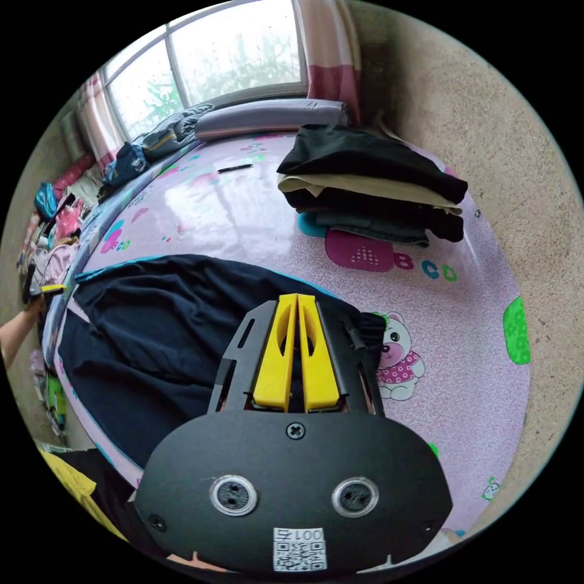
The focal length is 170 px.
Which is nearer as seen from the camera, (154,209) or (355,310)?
(355,310)

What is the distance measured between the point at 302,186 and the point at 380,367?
34.1 centimetres

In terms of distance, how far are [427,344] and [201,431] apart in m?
0.34

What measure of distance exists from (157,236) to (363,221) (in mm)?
594

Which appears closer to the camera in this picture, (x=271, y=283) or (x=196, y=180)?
(x=271, y=283)

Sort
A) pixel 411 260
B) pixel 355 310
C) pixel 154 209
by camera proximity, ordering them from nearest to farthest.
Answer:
pixel 355 310, pixel 411 260, pixel 154 209

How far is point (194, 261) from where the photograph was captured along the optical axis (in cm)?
32.6

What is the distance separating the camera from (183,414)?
201 millimetres

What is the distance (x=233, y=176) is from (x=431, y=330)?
0.76 meters

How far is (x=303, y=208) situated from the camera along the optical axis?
340mm

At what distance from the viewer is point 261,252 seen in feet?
1.15

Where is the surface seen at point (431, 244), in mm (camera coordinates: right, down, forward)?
(349, -131, 335)

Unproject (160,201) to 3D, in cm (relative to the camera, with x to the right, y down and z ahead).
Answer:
(-58.4, -42.0, 54.1)

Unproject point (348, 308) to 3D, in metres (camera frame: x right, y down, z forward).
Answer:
(0.078, 0.016, 0.237)

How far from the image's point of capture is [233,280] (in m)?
0.29

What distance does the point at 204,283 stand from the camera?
0.31 metres

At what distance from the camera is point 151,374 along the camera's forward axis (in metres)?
0.22

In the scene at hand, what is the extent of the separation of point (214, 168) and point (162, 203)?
28.1 centimetres

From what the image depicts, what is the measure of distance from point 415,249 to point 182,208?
28.23 inches

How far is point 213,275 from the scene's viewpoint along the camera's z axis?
0.31m

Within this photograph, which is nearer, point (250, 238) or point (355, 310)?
point (355, 310)

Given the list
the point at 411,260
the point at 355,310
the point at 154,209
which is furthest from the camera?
the point at 154,209

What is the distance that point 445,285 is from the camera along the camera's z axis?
286mm
